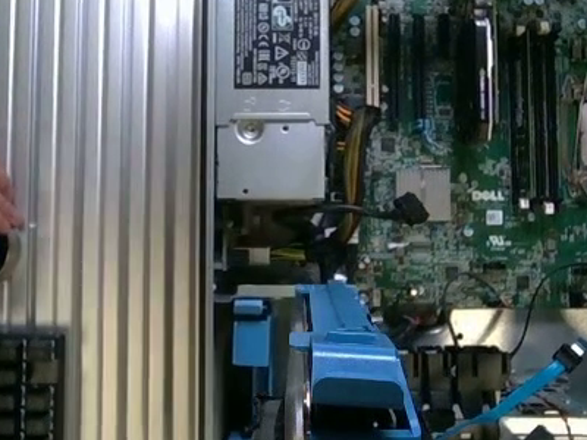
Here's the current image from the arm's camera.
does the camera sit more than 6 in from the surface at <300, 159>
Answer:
Yep.
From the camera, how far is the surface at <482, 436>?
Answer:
The surface at <482, 436> lies at roughly 40.1 cm from the camera.
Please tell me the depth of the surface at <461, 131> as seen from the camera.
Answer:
From the viewpoint of this photo, the surface at <461, 131> is 45.3 cm away.
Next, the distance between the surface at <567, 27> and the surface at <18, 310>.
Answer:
The direct distance between the surface at <567, 27> and the surface at <18, 310> works out to 53.4 cm.
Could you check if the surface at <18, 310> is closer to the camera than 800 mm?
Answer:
Yep.
